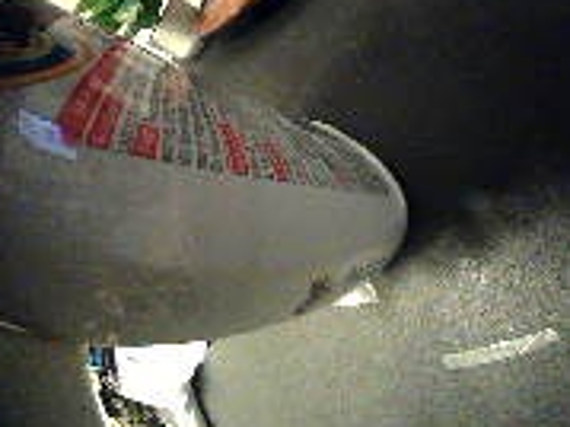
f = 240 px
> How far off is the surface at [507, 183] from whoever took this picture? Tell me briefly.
Approximately 6.9 cm.
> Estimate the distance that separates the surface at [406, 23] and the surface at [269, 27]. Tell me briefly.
15.8 cm or so.
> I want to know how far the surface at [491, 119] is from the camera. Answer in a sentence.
The depth is 7.1 cm.
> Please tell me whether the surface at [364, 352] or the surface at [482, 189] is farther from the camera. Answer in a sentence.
It would be the surface at [364, 352].
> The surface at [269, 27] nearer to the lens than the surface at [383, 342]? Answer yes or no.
no
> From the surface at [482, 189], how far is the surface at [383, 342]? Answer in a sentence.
My estimate is 8.7 cm.
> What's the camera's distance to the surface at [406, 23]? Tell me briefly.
Looks like 9.7 cm.
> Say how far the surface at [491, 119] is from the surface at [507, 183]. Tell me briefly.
About 2.9 cm.
